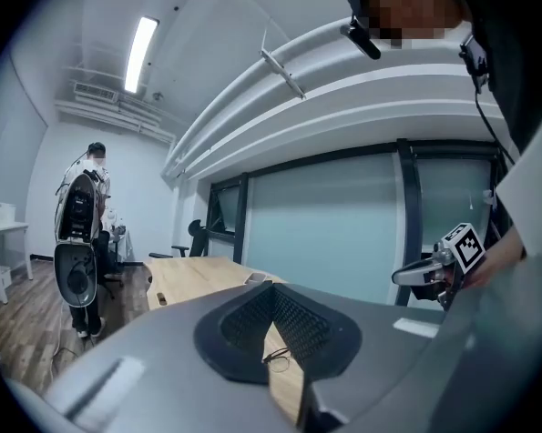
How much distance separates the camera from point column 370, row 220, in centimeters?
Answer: around 93.8 centimeters
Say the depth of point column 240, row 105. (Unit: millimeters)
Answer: around 1009 millimeters
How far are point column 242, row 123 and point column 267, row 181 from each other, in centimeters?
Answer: around 73.9 centimeters
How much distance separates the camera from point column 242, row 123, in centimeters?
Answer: around 110.6 centimeters
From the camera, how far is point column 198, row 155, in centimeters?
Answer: around 172.3 centimeters
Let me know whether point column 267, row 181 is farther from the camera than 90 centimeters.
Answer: yes
